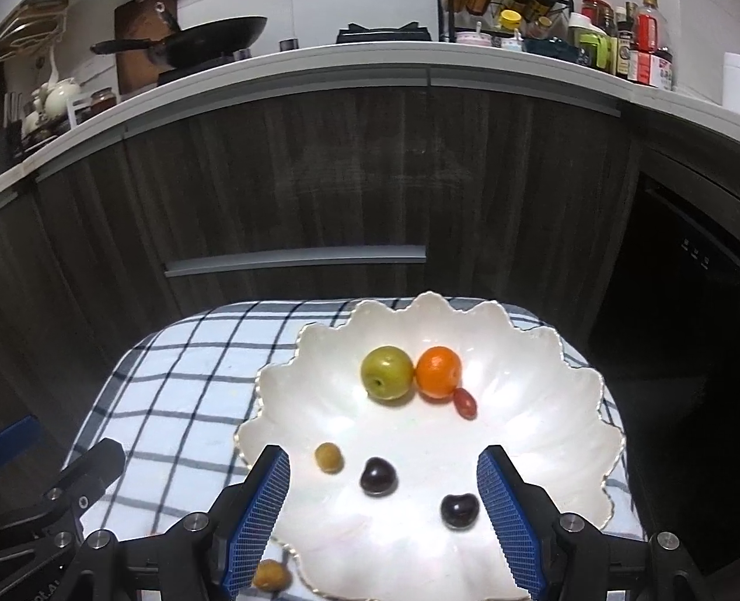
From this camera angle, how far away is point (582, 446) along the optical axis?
22.2cm

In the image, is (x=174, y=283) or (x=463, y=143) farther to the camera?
(x=174, y=283)

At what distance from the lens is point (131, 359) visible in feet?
1.282

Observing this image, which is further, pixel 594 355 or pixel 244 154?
pixel 594 355

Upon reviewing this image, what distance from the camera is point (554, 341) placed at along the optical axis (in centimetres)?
28.7

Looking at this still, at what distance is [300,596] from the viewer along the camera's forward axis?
184mm

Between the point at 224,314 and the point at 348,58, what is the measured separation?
16.75 inches

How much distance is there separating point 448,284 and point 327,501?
559 millimetres

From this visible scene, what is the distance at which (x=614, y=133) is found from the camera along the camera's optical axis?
1.646ft

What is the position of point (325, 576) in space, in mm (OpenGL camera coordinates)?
(-27, -154, -159)

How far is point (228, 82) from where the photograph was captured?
48.6 cm

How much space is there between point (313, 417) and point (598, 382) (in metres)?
0.241

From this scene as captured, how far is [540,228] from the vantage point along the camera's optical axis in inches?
25.08

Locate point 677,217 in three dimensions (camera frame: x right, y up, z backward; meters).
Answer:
(0.479, 0.156, -0.406)

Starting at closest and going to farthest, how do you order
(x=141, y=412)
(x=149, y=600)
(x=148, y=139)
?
(x=149, y=600) → (x=141, y=412) → (x=148, y=139)

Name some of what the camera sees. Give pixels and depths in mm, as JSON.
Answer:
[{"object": "white scalloped plate", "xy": [564, 452], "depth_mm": 236}, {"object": "mandarin", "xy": [439, 372], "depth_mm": 300}, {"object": "green plum", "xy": [388, 372], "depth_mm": 300}]

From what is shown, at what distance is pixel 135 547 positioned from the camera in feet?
0.188

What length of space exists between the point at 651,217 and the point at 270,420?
0.655 meters
